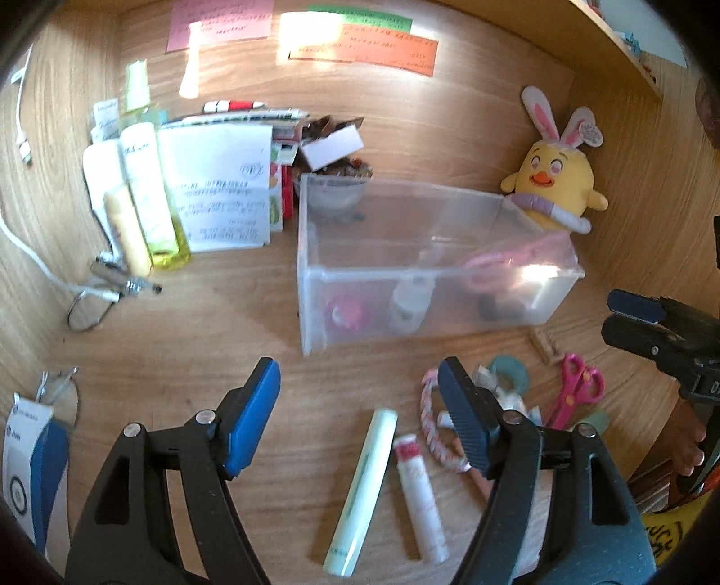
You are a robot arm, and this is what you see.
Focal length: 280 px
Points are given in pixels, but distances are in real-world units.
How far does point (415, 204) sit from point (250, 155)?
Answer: 18.4 cm
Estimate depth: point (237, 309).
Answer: 22.1 cm
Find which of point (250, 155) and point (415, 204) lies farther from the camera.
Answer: point (415, 204)
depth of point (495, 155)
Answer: 41.7 cm
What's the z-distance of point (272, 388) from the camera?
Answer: 10.3 cm
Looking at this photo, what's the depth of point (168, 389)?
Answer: 15.5 cm
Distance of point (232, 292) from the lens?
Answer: 23.5 cm
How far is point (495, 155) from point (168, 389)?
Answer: 56.4 cm
